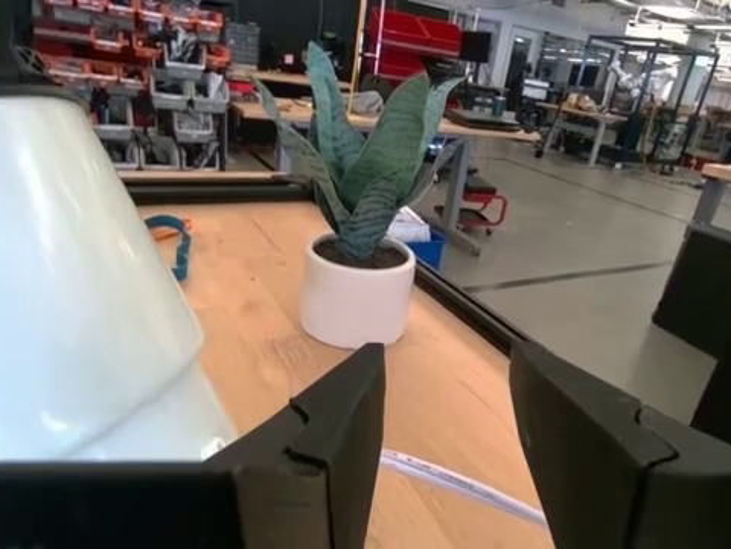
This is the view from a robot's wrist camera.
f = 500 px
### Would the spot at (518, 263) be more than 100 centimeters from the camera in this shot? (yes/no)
Yes

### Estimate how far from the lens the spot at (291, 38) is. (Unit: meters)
The depth of the spot at (291, 38) is 4.424 meters.

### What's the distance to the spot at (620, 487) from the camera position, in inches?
The range from the camera to the spot at (620, 487) is 2.4 inches.

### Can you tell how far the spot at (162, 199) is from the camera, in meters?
The distance from the camera to the spot at (162, 199) is 0.694 meters.

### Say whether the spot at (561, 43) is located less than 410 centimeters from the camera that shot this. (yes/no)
No

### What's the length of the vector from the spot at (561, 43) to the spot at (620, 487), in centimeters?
Taking depth into account, the spot at (561, 43) and the spot at (620, 487) are 608.2 centimeters apart.

